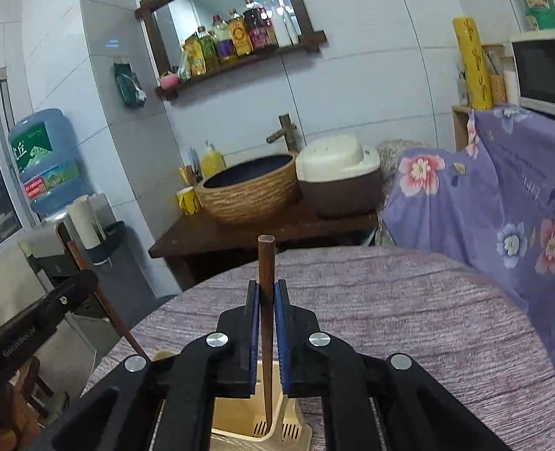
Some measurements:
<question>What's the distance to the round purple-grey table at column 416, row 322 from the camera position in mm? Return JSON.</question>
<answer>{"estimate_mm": 343}</answer>
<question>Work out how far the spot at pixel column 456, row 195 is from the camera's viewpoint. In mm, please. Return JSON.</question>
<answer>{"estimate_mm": 581}</answer>
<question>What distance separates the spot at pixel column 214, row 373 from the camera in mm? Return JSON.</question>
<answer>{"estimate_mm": 67}</answer>
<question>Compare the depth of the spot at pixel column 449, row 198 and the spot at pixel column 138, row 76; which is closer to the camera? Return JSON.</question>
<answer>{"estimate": "spot at pixel column 449, row 198"}</answer>
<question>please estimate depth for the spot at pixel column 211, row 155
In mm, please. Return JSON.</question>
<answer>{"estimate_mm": 1103}</answer>
